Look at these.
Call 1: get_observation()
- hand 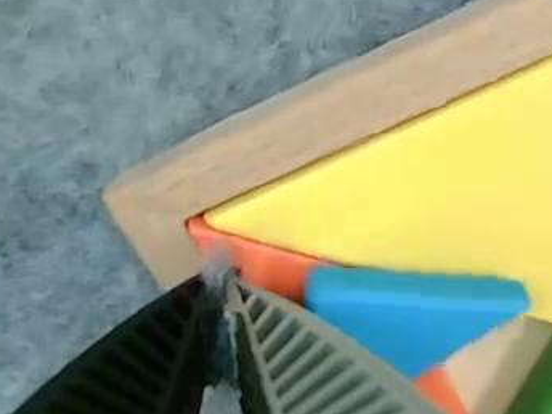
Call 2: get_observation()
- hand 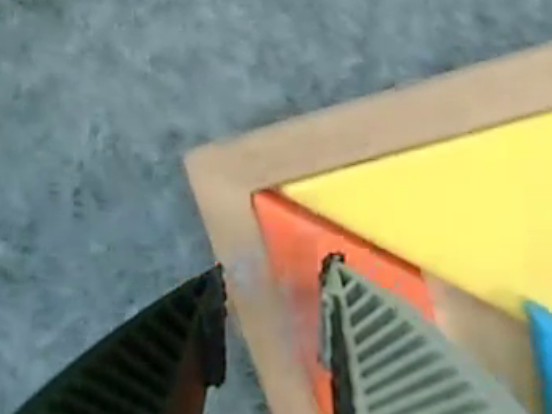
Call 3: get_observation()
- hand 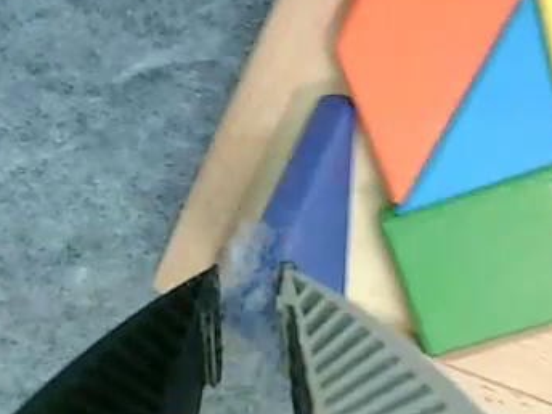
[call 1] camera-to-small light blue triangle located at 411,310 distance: 12 centimeters.
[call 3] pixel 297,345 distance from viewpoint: 11 centimeters.
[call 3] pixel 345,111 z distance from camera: 13 centimeters.
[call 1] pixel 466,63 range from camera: 11 centimeters.
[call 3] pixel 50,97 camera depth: 14 centimeters.
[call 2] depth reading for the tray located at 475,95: 12 centimeters.
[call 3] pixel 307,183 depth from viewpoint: 13 centimeters.
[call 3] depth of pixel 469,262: 14 centimeters.
